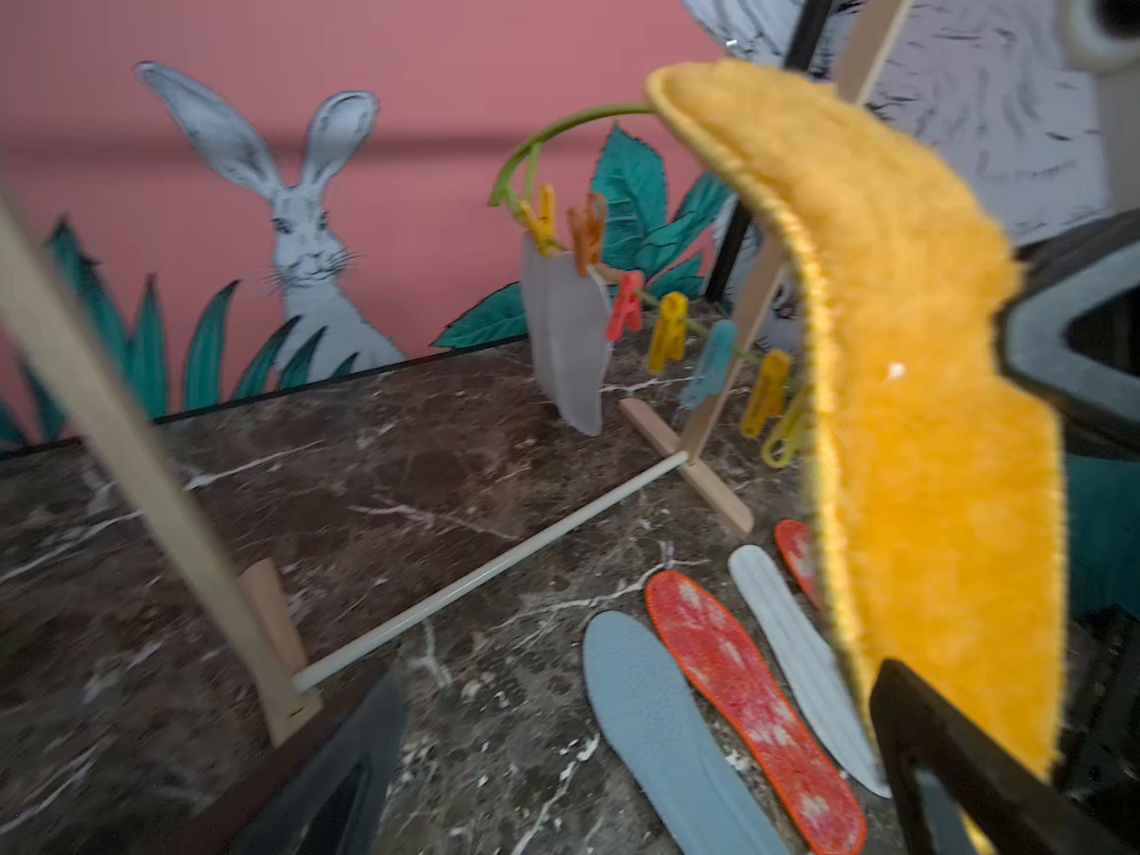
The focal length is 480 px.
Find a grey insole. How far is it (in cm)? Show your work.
Location: (646, 710)
Edges: (631, 771), (706, 726)
Apparent size = √((706 - 631)² + (771 - 726)²) = 87 px
Real size ≈ 6.9 cm
Depth = focal length × real size / apparent size = 480 × 6.9 / 87 = 38.1 cm
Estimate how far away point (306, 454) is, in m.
0.491
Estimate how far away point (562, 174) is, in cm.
62.8
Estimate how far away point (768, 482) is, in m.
0.615
